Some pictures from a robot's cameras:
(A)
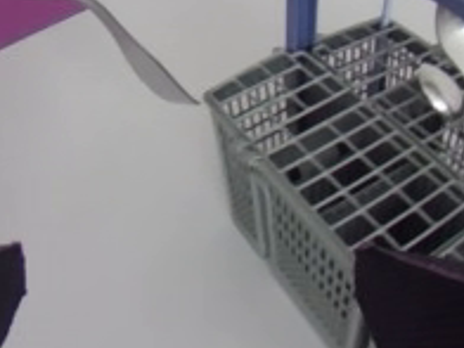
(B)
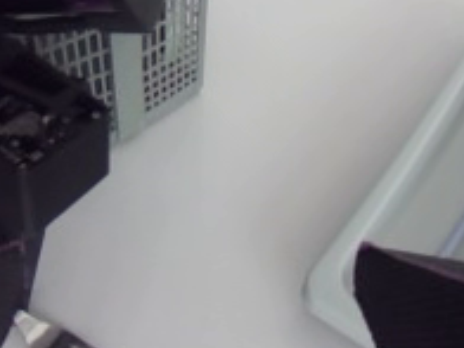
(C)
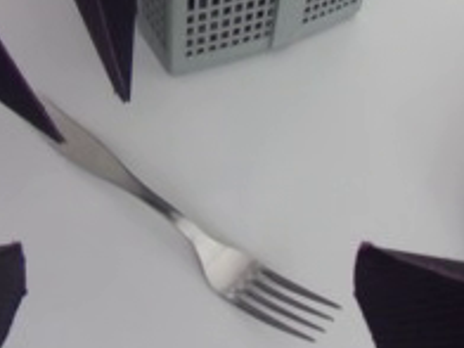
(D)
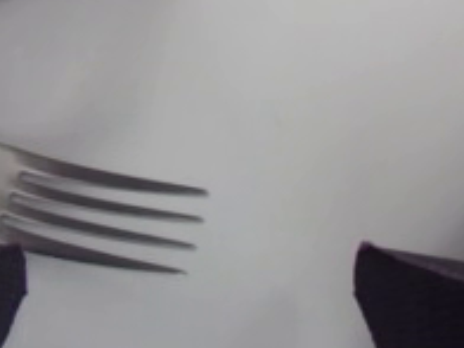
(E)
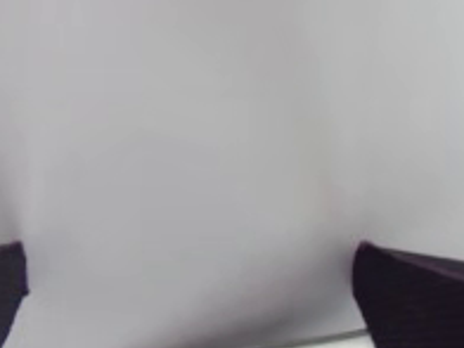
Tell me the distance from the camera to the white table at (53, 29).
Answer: 4.6 inches
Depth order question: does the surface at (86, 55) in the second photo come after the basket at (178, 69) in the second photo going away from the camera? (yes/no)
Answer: no
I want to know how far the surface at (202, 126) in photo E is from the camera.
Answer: 4.7 inches
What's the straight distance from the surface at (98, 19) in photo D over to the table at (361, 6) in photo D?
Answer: 3.7 inches
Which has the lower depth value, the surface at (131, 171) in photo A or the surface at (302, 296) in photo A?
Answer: the surface at (302, 296) in photo A
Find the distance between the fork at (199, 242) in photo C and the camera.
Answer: 9.8 inches
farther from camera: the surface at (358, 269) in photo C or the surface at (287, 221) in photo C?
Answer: the surface at (287, 221) in photo C
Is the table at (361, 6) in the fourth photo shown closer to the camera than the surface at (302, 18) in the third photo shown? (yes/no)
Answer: yes
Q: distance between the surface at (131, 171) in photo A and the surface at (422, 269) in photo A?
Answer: 15.3 inches
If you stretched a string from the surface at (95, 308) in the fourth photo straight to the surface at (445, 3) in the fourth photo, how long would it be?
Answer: 7.0 inches
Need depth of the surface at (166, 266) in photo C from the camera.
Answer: 9.5 inches
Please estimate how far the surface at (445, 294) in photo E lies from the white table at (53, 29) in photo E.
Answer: 3.9 inches
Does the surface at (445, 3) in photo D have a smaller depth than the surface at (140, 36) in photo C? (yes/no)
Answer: yes
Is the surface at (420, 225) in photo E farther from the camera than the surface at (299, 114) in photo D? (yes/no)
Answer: no
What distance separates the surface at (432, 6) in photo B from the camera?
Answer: 19.9 inches
